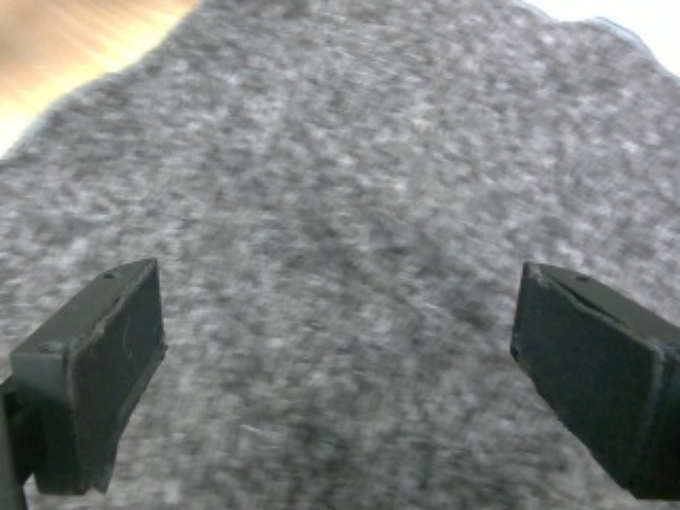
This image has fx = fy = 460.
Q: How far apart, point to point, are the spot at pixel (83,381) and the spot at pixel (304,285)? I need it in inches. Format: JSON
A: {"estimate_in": 3.9}
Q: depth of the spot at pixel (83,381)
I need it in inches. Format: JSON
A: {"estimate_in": 2.5}
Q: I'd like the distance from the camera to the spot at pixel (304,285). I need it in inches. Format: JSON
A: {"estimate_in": 6.2}
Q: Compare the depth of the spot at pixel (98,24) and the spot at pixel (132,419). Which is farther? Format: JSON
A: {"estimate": "spot at pixel (98,24)"}
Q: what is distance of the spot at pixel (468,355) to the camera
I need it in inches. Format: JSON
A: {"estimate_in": 5.9}
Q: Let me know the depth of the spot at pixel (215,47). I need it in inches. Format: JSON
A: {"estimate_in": 8.2}
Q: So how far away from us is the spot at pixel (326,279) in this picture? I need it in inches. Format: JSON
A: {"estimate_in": 6.2}
